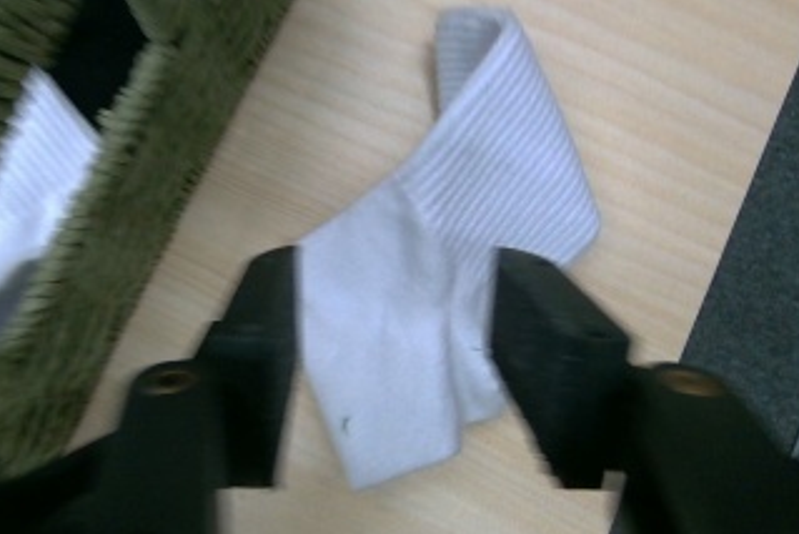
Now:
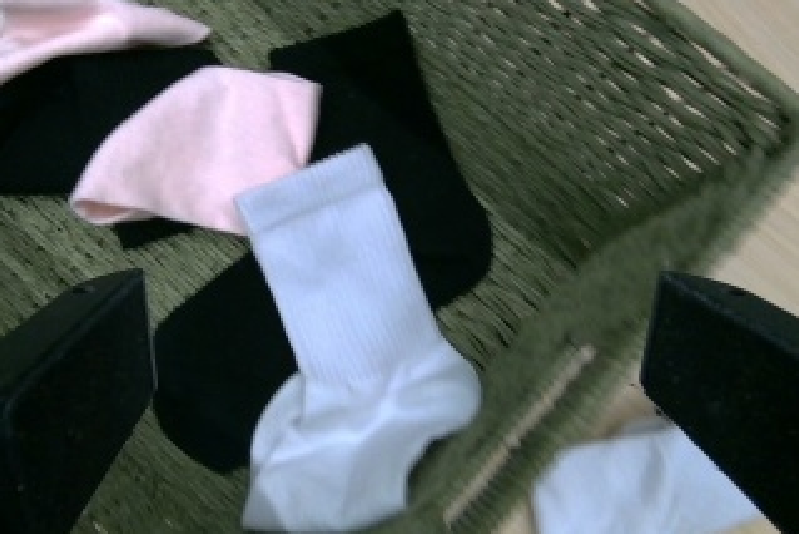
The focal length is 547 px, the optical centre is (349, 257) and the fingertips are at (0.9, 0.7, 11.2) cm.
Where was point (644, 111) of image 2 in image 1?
out of view
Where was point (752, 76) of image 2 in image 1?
out of view
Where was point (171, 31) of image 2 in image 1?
out of view
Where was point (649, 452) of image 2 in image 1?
[398, 203]
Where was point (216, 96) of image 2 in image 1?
out of view
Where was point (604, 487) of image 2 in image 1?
[360, 272]
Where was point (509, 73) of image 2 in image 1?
out of view
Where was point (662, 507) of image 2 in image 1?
[433, 272]
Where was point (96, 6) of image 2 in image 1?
out of view
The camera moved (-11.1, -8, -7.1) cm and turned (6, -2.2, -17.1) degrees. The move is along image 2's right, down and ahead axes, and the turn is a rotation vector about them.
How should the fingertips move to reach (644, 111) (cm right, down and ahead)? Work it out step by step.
Match in image 1: out of view, so can't triangulate
Estimated depth ≈ 20.7 cm
Right of the camera ≈ 11.3 cm
Down from the camera ≈ -5.6 cm
Offset = (right, down, depth) - fingertips = (11.3, -5.6, 20.7) - (0.9, 0.7, 11.2) = (10.4, -6.3, 9.5) cm
Is that point where the fingertips would close? no
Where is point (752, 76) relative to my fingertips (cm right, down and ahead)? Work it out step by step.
Match in image 1: out of view, so can't triangulate
Estimated depth ≈ 16.6 cm
Right of the camera ≈ 12.4 cm
Down from the camera ≈ -5.6 cm
Offset = (right, down, depth) - fingertips = (12.4, -5.6, 16.6) - (0.9, 0.7, 11.2) = (11.5, -6.3, 5.4) cm
Is that point where the fingertips would close? no
